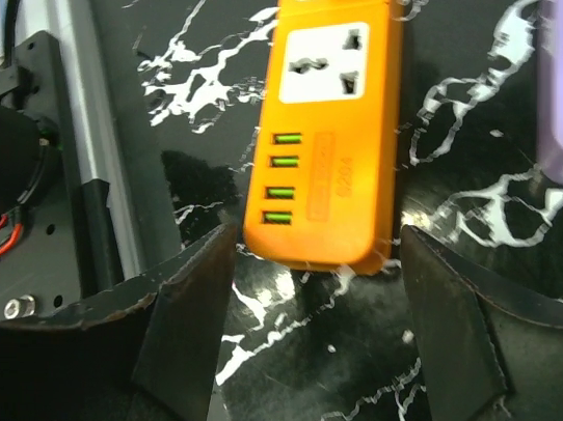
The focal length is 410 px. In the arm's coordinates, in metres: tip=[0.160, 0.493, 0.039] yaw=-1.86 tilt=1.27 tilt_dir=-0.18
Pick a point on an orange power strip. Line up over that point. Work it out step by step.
Orange power strip: at (322, 186)
Going straight down, the gripper lands at: (316, 235)
Error right in the picture ≈ 0.006 m
Error up in the picture ≈ 0.016 m
Picture right, in the arm's axes = (cos(yaw), sin(yaw)) = (cos(-1.86), sin(-1.86)) = (-0.285, -0.958)
Picture up, in the arm's axes = (-sin(yaw), cos(yaw)) = (0.958, -0.285)
Move = error right * picture right + error up * picture up = 0.006 * (-0.285, -0.958) + 0.016 * (0.958, -0.285) = (0.014, -0.010) m
Target = tip + move = (0.160, 0.493) + (0.014, -0.010) = (0.174, 0.483) m
Distance to move = sqrt(0.014^2 + (-0.010)^2) = 0.017 m
Already lined up (within 0.02 m)? 0.017 < 0.02, so yes
